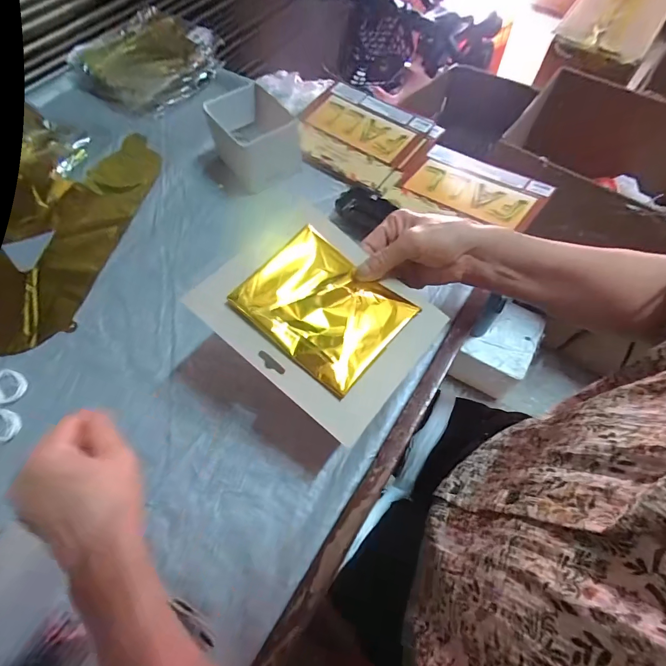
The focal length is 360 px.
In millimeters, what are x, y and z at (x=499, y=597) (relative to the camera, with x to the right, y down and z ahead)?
(100, 159, 211)

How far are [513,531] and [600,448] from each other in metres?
0.080

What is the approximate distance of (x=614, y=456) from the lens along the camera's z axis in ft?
0.745

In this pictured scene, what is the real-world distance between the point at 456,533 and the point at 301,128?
58.9 centimetres

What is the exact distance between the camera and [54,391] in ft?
1.343

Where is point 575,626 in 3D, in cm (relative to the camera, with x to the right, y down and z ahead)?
(11.8, 14.3, 17.1)

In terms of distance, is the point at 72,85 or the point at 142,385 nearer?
the point at 142,385

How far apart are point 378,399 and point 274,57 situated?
3.694ft

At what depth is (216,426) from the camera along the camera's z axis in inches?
15.12

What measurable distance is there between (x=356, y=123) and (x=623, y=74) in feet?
3.426

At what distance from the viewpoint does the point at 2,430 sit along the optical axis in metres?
0.381

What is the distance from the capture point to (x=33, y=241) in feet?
1.693

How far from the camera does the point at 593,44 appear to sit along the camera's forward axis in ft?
3.610

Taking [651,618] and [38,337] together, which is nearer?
[651,618]

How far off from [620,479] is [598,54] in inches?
54.05

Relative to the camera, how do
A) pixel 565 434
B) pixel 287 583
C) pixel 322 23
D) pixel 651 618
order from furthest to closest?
pixel 322 23 > pixel 287 583 > pixel 565 434 > pixel 651 618

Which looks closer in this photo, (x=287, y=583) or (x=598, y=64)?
(x=287, y=583)

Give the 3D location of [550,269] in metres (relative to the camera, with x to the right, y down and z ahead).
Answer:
(0.213, -0.061, 0.360)

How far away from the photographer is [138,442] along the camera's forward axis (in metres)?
0.378

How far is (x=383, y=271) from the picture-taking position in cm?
35.5

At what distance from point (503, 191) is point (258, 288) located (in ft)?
1.272

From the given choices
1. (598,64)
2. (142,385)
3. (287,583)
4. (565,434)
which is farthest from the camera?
(598,64)

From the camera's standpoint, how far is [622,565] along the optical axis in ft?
0.585
